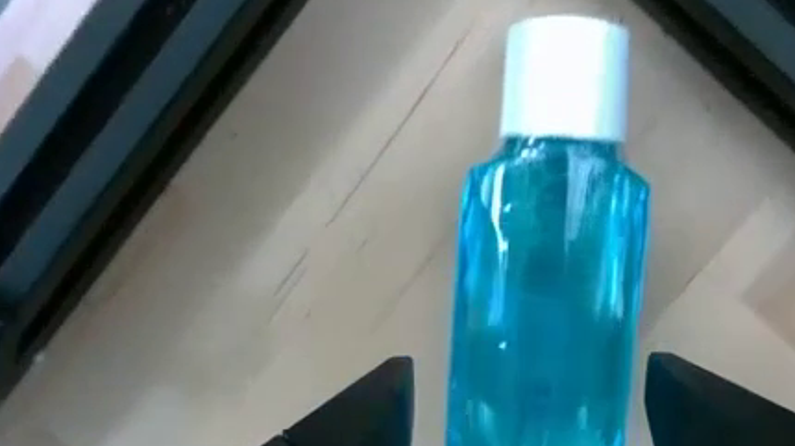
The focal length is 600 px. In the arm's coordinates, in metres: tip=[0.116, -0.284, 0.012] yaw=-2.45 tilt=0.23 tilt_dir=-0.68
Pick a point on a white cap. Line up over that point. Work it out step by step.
White cap: at (564, 102)
Going straight down, the gripper lands at: (542, 387)
Offset right in the picture ≈ 0.003 m
Offset up in the picture ≈ 0.051 m
Picture right, in the arm's axes = (cos(yaw), sin(yaw)) = (cos(-2.45), sin(-2.45)) = (-0.770, -0.638)
Picture up, in the arm's axes = (-sin(yaw), cos(yaw)) = (0.638, -0.770)
Move = offset right · picture right + offset up · picture up = 0.003 · (-0.770, -0.638) + 0.051 · (0.638, -0.770) = (0.030, -0.041) m
New position = tip + move = (0.116, -0.284) + (0.030, -0.041) = (0.146, -0.325) m
Distance to move = √(0.030² + (-0.041)²) = 0.051 m
Lined up already (within 0.02 m)? 0.051 ≥ 0.02, so no
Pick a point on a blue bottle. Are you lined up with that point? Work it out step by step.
Blue bottle: at (555, 197)
Going straight down, the gripper lands at: (542, 387)
Offset right in the picture ≈ 0.002 m
Offset up in the picture ≈ 0.034 m
Picture right, in the arm's axes = (cos(yaw), sin(yaw)) = (cos(-2.45), sin(-2.45)) = (-0.770, -0.638)
Picture up, in the arm's axes = (-sin(yaw), cos(yaw)) = (0.638, -0.770)
Move = offset right · picture right + offset up · picture up = 0.002 · (-0.770, -0.638) + 0.034 · (0.638, -0.770) = (0.020, -0.027) m
New position = tip + move = (0.116, -0.284) + (0.020, -0.027) = (0.136, -0.311) m
Distance to move = √(0.020² + (-0.027)²) = 0.034 m
Lined up (within 0.02 m)? 0.034 ≥ 0.02, so no
